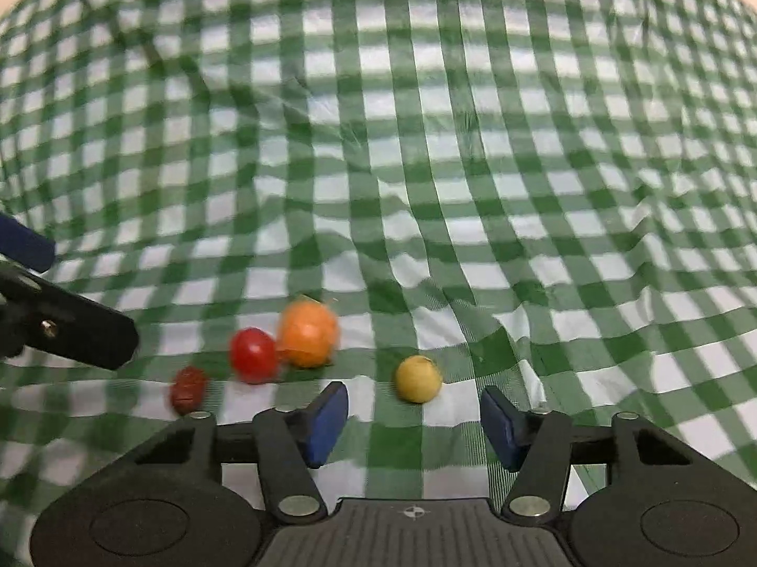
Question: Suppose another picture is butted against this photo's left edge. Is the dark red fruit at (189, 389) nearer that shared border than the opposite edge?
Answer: yes

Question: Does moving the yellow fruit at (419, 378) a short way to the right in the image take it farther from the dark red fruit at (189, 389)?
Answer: yes

